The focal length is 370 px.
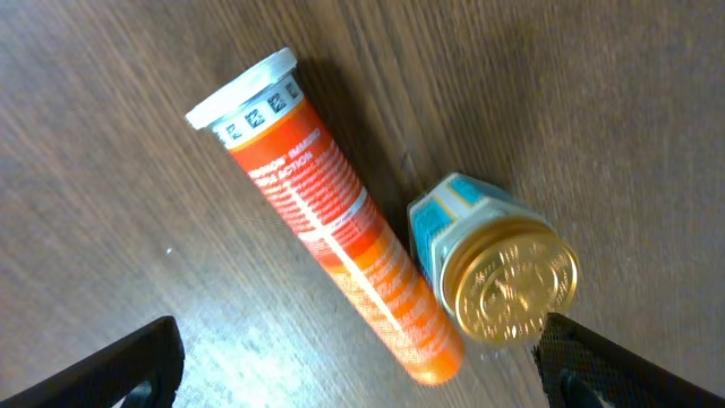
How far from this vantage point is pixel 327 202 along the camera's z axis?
0.361 ft

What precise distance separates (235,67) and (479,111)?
0.088 metres

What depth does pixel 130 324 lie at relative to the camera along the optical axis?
0.148 metres

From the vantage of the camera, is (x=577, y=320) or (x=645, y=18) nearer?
(x=645, y=18)

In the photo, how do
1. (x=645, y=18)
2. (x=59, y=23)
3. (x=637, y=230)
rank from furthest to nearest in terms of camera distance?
(x=637, y=230), (x=645, y=18), (x=59, y=23)

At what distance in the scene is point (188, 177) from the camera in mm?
129

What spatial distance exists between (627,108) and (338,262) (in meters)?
0.131

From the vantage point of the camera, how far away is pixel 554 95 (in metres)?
0.140

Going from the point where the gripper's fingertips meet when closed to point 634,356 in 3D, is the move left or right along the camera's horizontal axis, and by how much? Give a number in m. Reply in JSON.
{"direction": "right", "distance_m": 0.053}

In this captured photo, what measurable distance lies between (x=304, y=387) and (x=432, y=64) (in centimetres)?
15.3

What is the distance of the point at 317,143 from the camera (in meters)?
0.106

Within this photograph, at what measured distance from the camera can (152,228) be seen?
134 mm

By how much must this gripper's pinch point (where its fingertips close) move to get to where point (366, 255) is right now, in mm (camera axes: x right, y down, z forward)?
(2, -17, 25)

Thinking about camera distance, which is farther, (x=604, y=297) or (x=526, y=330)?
(x=604, y=297)

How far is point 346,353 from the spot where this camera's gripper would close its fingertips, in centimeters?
8.4

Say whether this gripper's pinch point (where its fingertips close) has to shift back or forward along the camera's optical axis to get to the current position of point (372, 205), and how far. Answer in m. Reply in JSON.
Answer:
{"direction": "forward", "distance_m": 0.027}

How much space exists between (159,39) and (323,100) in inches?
2.09

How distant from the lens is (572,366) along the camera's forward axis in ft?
0.265

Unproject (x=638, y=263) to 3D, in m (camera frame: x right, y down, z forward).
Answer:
(0.136, 0.029, 0.180)

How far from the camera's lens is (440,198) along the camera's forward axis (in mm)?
131

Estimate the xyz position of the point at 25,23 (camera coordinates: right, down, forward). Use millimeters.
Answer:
(-97, -52, 105)

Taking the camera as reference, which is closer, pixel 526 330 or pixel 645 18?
pixel 526 330

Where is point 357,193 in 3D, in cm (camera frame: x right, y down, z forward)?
(-0.2, -0.4, 11.7)

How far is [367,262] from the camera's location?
4.77 inches

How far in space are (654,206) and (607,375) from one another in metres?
0.136

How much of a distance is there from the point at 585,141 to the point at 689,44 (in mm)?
51

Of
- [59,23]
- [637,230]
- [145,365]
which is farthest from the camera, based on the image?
[637,230]
